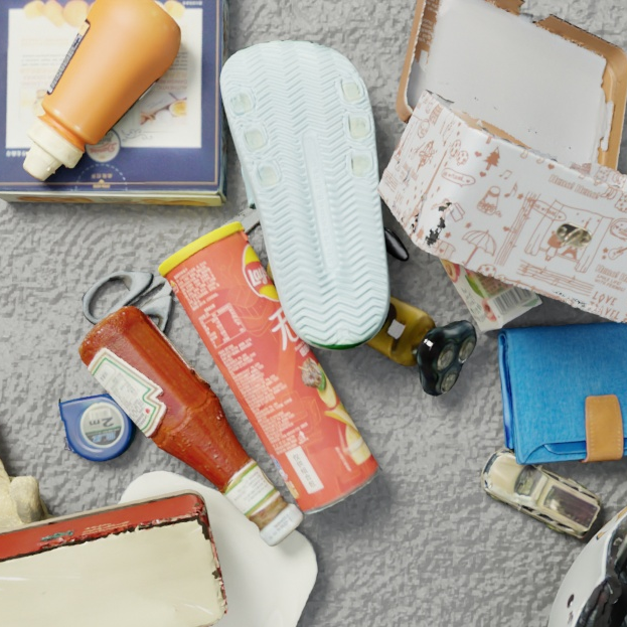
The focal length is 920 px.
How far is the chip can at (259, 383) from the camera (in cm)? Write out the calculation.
Opposite edges: (196, 239), (347, 497)
True size across the line of sight ≈ 22.2 cm
Size in pixels = sqrt((347 - 196)^2 + (497 - 239)^2) = 299 px
Depth = focal length * true size / size in pixels = 920 * 22.2 / 299 = 68.3 cm
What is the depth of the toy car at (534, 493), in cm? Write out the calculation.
Opposite edges: (484, 465), (596, 522)
True size across the line of sight ≈ 9.5 cm
Size in pixels = sqrt((596 - 484)^2 + (522 - 465)^2) = 126 px
Depth = focal length * true size / size in pixels = 920 * 9.5 / 126 = 69.4 cm
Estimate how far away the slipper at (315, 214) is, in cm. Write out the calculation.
Opposite edges: (281, 40), (358, 345)
True size across the line of sight ≈ 23.2 cm
Size in pixels = sqrt((358 - 281)^2 + (345 - 40)^2) = 315 px
Depth = focal length * true size / size in pixels = 920 * 23.2 / 315 = 67.8 cm
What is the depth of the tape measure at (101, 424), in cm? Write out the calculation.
Opposite edges: (63, 428), (135, 428)
True size across the line of sight ≈ 5.6 cm
Size in pixels = 135 - 63 = 72 px
Depth = focal length * true size / size in pixels = 920 * 5.6 / 72 = 71.6 cm
